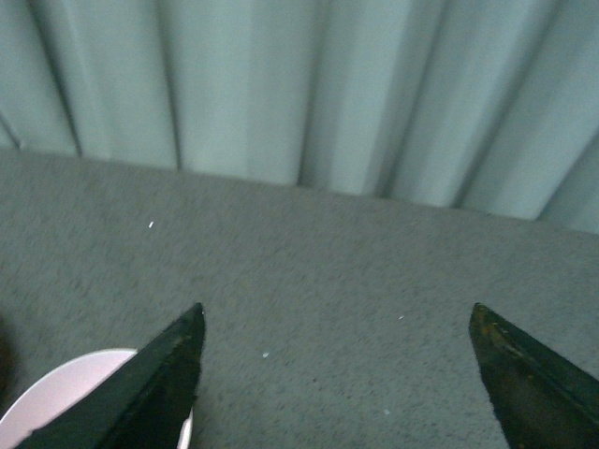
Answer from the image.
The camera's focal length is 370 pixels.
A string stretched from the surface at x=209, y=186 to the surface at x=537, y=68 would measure 0.452m.
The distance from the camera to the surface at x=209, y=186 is 0.545m.
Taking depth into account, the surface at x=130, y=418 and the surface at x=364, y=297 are 0.356m apart.
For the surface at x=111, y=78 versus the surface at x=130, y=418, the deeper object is the surface at x=111, y=78.
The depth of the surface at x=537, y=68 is 0.446m.
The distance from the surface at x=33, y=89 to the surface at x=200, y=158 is 0.215m.
